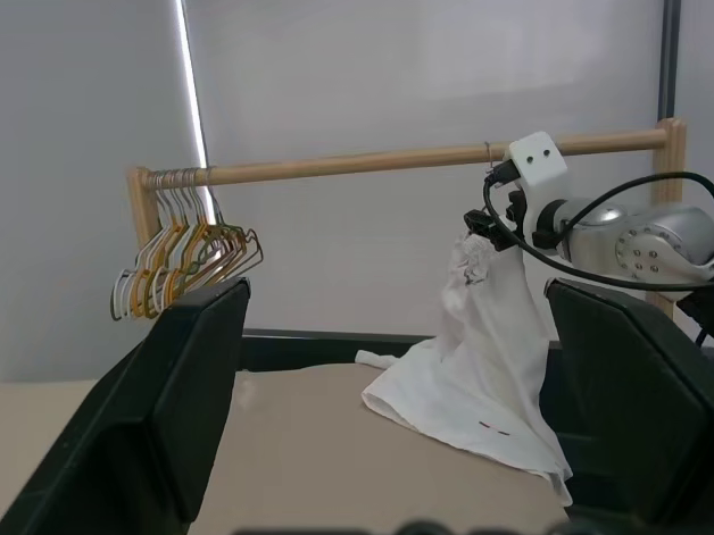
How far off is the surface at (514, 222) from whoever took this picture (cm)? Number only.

43.8

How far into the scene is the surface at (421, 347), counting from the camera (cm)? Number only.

63.8

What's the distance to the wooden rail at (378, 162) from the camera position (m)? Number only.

0.682

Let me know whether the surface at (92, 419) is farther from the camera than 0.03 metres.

Yes.

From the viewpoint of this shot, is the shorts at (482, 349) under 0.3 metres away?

No.

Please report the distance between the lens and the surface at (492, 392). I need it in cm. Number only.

53.7

